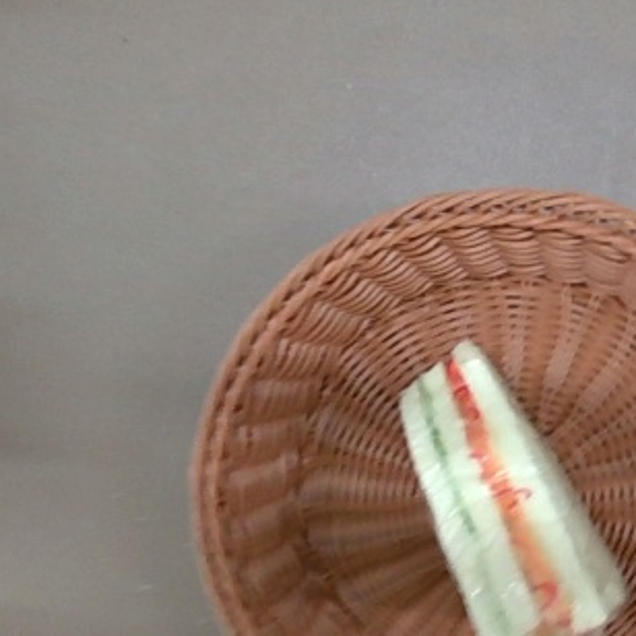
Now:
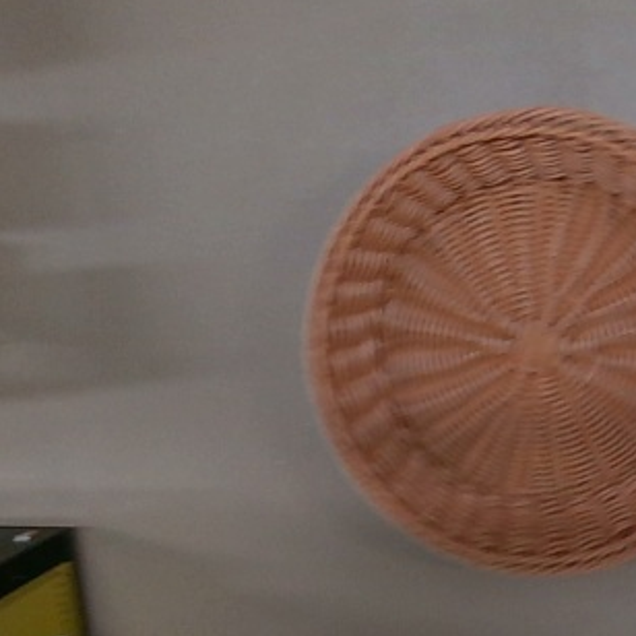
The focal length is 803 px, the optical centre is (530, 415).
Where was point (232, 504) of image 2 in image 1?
[69, 632]
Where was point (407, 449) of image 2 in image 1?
[316, 602]
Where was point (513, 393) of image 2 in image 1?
hidden
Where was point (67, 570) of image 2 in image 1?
out of view
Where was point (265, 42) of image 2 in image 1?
[204, 31]
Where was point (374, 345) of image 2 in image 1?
[290, 463]
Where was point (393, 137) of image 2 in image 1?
[361, 189]
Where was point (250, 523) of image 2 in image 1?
out of view
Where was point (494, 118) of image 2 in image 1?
[506, 197]
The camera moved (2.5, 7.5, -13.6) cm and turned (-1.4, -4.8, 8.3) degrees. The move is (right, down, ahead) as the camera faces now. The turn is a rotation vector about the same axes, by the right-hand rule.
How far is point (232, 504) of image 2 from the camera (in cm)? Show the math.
In image 1: (69, 632)
Lens distortion: small
With the camera's turn undone = (69, 632) rotated by (1.4, 4.8, -8.3) degrees = (190, 659)
Disparity in y = 659 - 504 = 155 px
Pixels from centre = 659 - 415 = 244 px
Depth = (focal length * move down - pixels from centre * move ahead) / disparity = (803 * 7.5 - 244 * (-13.6)) / 155 = (6022.5 - (-3318.4)) / 155 = 9340.9 / 155 = 60.3 cm
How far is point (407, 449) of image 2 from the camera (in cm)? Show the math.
In image 1: (316, 602)
Lens distortion: small
With the camera's turn undone = (316, 602) rotated by (1.4, 4.8, -8.3) degrees = (414, 602)
Disparity in y = 602 - 449 = 153 px
Pixels from centre = 602 - 415 = 187 px
Depth = (focal length * move down - pixels from centre * move ahead) / disparity = (803 * 7.5 - 187 * (-13.6)) / 153 = (6022.5 - (-2543.2)) / 153 = 8565.7 / 153 = 56.0 cm
